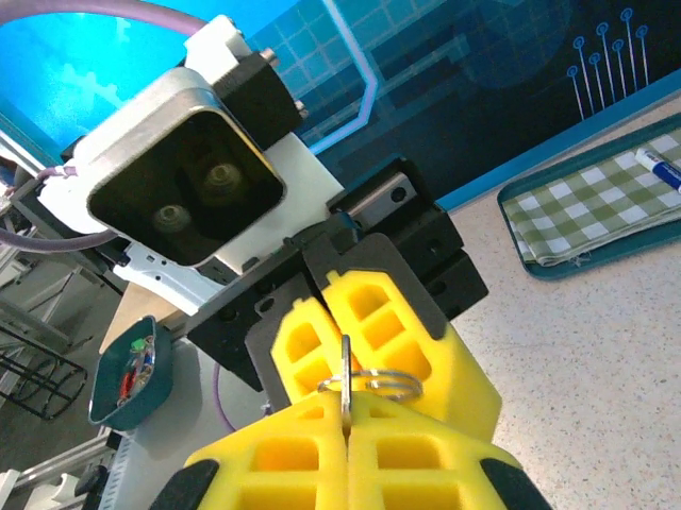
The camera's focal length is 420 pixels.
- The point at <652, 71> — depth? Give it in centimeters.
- 69.6 cm
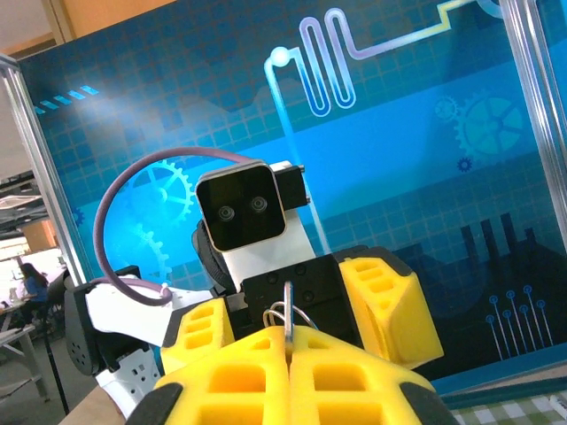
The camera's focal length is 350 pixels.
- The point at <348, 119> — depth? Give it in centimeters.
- 72.5 cm
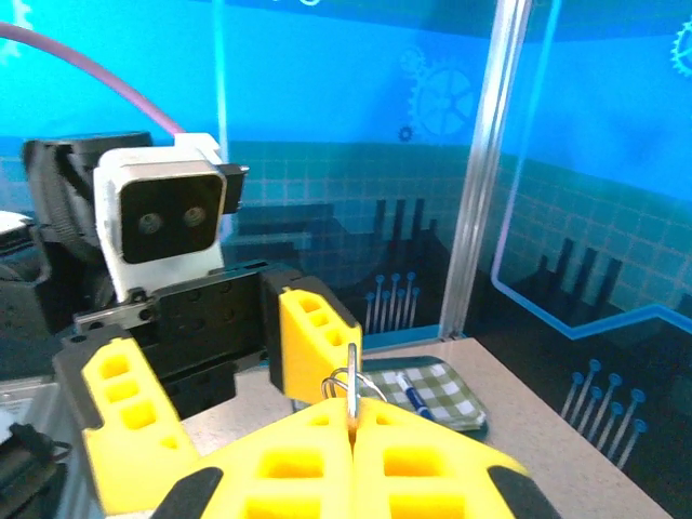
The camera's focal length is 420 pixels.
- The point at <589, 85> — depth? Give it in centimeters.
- 65.0 cm
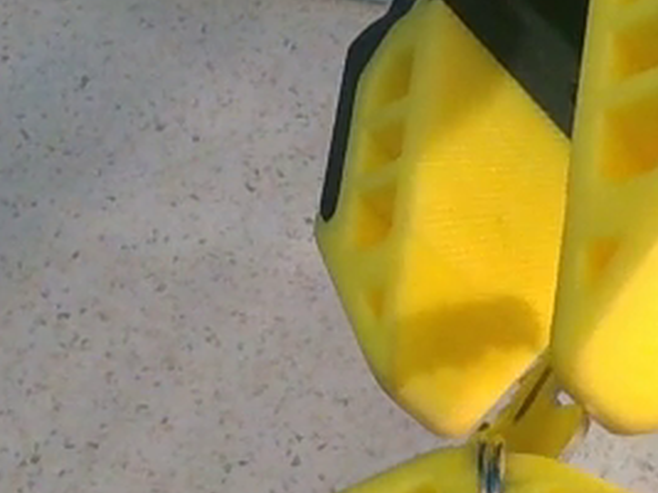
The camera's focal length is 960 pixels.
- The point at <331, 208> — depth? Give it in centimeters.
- 15.0 cm
